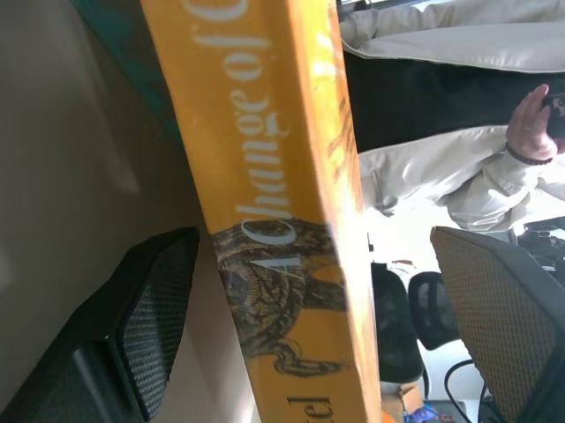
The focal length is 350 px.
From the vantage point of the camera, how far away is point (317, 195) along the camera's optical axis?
61 millimetres

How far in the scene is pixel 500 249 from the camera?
7.2 cm

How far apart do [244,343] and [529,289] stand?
0.056m

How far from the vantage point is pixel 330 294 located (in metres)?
0.069

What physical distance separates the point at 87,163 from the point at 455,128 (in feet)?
2.140

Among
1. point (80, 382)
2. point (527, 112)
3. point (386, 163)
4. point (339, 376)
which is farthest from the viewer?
point (386, 163)

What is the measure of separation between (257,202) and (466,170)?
699mm

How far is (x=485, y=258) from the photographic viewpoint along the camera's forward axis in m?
0.074

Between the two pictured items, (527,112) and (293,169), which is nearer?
(293,169)

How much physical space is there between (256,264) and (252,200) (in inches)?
0.52

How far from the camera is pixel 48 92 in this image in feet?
0.271

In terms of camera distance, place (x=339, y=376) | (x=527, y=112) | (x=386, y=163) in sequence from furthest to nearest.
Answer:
1. (x=386, y=163)
2. (x=527, y=112)
3. (x=339, y=376)

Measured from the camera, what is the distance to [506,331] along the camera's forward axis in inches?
2.62

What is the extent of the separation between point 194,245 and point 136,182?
0.102 feet

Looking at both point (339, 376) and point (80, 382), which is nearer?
point (80, 382)

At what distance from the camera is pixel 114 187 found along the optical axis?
0.098 meters

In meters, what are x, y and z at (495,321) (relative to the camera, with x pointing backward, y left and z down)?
(-0.070, -0.043, 0.022)

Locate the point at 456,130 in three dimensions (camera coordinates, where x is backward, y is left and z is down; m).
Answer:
(-0.617, -0.311, -0.148)

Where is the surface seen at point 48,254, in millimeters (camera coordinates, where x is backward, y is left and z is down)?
(-74, 50, 9)

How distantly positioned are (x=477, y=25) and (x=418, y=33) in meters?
0.105

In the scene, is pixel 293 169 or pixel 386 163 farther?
pixel 386 163

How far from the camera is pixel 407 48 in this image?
0.645m
